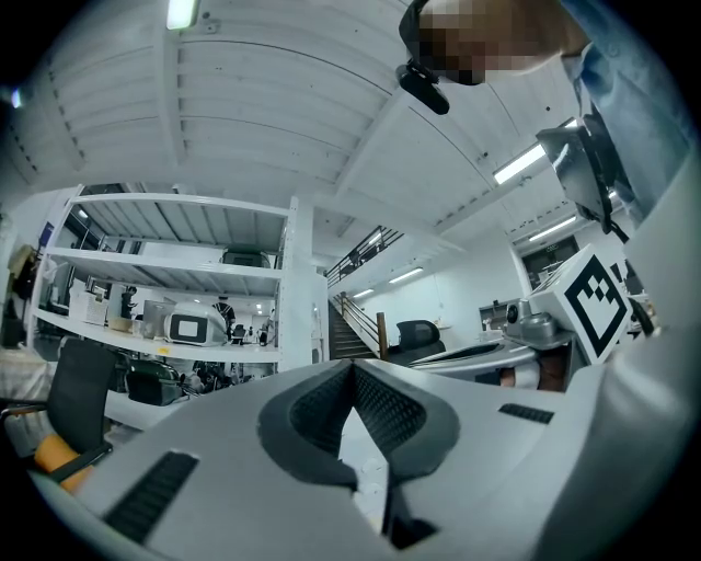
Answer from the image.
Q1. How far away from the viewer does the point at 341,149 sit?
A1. around 1.48 m

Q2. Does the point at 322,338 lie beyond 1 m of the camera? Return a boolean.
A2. true

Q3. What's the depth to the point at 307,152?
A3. around 1.48 m

